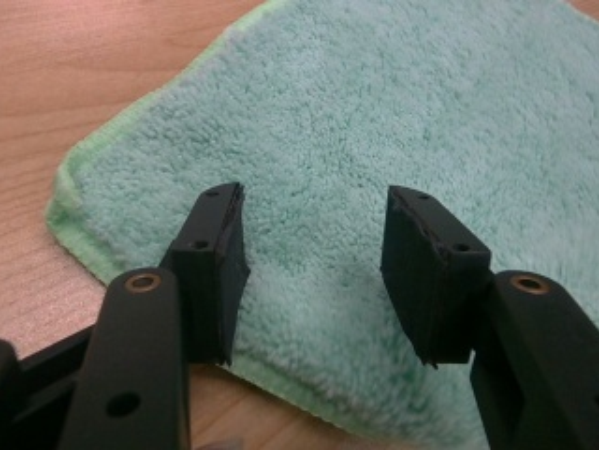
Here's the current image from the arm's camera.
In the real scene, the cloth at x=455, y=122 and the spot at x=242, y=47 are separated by eight centimetres, point to point.
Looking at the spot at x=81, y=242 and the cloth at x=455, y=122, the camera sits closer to the spot at x=81, y=242.
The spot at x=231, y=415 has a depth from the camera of nine centimetres.
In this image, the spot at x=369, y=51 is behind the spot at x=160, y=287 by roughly eight centimetres.
